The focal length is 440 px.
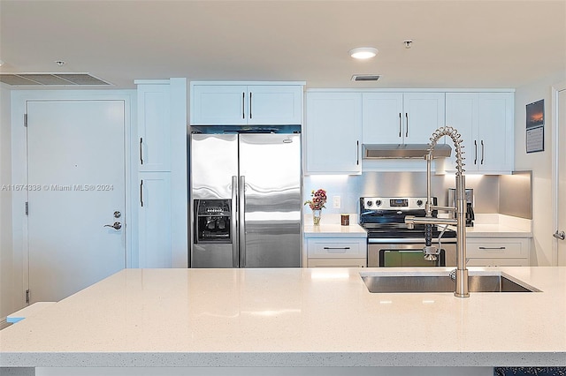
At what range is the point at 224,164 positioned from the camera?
3.57 meters

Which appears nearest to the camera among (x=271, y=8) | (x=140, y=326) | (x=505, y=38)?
(x=140, y=326)

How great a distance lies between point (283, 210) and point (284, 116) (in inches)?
31.6

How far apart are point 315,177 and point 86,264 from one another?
2346 mm

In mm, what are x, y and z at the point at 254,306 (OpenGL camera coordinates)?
(-101, -419, -1548)

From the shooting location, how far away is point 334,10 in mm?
2123

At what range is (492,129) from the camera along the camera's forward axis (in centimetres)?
405

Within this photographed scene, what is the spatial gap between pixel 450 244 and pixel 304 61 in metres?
1.98

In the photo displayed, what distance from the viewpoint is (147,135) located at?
147 inches

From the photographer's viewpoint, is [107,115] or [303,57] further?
[107,115]

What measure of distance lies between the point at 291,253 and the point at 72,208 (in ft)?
7.10

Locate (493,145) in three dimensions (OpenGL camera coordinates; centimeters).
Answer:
(195, 40, -405)

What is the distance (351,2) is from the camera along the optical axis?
6.67 ft

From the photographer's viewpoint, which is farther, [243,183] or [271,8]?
[243,183]

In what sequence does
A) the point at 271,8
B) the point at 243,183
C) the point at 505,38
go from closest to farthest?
the point at 271,8, the point at 505,38, the point at 243,183

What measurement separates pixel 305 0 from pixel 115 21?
101 cm

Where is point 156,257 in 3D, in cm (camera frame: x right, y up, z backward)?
(-108, -59, -376)

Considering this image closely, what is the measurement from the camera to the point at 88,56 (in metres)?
2.94

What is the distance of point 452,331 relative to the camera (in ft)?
4.25

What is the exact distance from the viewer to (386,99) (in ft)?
13.2

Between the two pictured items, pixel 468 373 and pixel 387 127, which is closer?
pixel 468 373

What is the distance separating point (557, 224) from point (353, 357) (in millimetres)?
2996

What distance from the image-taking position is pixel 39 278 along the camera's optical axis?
4.18 metres
